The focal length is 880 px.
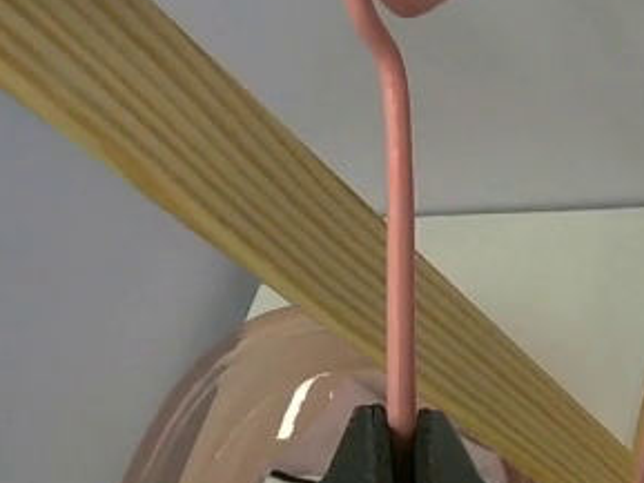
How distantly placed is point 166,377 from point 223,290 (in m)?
0.127

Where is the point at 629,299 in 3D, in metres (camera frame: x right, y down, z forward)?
(0.254, 0.047, 0.697)

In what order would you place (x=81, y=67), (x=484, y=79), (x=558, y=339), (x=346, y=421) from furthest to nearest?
(x=346, y=421)
(x=558, y=339)
(x=484, y=79)
(x=81, y=67)

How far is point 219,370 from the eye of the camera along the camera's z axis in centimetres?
83.1

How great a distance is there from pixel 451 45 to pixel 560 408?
0.303 metres

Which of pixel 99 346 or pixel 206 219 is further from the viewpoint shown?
pixel 99 346

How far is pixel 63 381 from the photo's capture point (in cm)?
89.4

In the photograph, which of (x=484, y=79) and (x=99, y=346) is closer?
(x=484, y=79)

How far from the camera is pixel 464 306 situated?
0.381m

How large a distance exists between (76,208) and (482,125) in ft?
1.401

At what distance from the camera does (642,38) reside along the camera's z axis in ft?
1.825

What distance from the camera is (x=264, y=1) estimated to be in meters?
0.679

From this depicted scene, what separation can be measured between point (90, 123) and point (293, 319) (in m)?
0.565

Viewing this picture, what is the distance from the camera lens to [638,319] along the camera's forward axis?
68.2 centimetres

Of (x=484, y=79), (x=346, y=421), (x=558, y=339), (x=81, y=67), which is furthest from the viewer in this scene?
(x=346, y=421)

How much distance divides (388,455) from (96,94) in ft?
0.561

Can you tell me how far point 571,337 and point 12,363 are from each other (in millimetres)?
524

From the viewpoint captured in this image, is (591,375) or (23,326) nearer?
(591,375)

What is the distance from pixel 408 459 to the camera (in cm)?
11.8

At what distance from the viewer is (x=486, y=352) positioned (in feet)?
1.289

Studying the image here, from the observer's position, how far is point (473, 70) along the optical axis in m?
0.654

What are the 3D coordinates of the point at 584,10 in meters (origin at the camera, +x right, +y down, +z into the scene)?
(0.168, -0.148, 0.554)

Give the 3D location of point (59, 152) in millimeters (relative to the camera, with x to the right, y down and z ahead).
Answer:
(-256, -86, 899)
